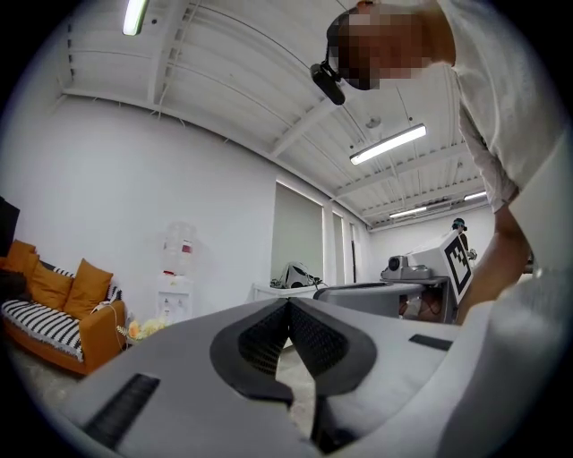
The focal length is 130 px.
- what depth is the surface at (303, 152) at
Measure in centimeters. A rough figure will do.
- It's roughly 227 cm from the lens.
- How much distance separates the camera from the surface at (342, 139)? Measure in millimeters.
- 1932 mm.
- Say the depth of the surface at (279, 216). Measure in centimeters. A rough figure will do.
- Close to 232 cm.
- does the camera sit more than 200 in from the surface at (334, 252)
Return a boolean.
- False
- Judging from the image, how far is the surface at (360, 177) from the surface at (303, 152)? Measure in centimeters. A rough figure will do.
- About 152 cm.
